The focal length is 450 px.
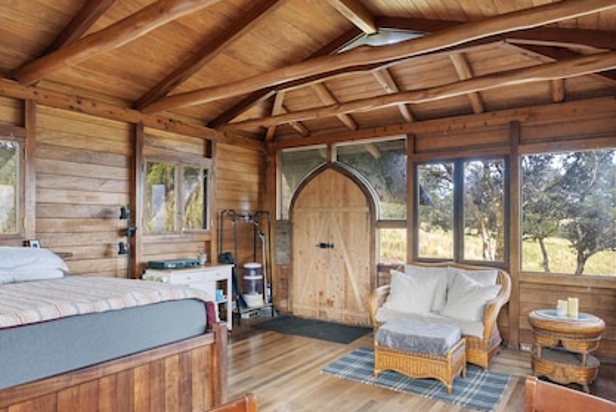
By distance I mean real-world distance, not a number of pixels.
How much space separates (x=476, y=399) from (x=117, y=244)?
3987 millimetres

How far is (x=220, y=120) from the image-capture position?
6.17m

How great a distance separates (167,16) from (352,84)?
9.92ft

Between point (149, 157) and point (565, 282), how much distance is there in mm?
4913

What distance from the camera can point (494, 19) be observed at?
11.0 ft

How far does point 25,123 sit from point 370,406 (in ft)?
13.2

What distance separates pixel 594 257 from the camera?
4.83m

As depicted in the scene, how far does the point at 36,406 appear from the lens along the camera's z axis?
206 centimetres

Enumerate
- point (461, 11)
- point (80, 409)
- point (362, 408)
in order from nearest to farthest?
1. point (80, 409)
2. point (362, 408)
3. point (461, 11)

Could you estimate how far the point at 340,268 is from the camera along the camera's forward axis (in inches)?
255

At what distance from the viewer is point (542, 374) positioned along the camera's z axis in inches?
155

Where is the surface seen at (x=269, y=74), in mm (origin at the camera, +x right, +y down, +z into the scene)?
(-380, -1270, 4373)

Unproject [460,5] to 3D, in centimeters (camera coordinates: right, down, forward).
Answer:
(130, -172, 396)

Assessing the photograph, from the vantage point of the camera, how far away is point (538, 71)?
4101mm

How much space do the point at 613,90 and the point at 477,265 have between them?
2295 mm

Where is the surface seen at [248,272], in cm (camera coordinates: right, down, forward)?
(-86, 96, 640)

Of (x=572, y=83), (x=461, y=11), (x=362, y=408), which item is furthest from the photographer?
(x=572, y=83)

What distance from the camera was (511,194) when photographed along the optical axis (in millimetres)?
5226

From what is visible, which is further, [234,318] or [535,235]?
[234,318]

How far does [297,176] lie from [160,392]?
4706 millimetres

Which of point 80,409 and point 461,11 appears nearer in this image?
point 80,409

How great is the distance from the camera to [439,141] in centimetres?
577

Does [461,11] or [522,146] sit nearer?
[461,11]
